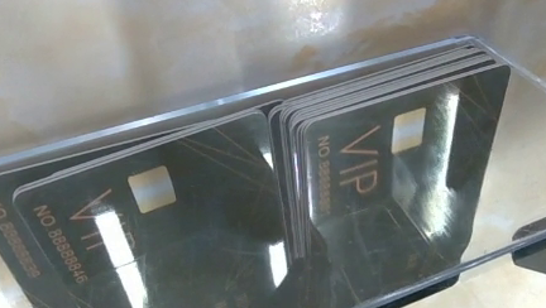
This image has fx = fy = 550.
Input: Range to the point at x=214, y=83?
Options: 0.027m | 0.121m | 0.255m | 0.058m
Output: 0.121m
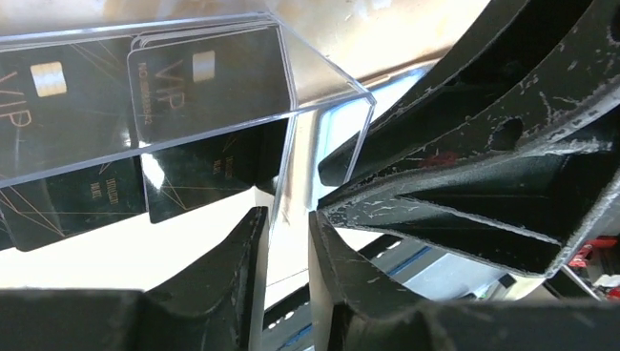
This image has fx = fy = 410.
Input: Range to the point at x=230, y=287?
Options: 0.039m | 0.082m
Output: 0.082m
